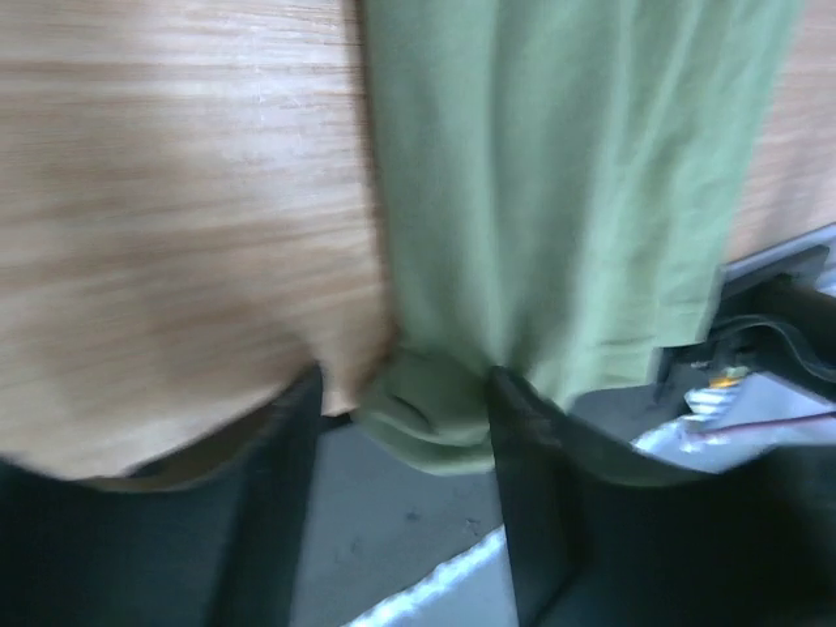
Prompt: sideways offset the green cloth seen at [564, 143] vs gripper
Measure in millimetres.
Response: right by 46 mm

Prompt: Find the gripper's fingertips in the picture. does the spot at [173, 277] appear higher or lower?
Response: higher

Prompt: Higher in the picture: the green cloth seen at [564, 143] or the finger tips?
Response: the green cloth seen at [564, 143]

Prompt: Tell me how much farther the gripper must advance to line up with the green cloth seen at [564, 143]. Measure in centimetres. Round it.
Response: 5 cm

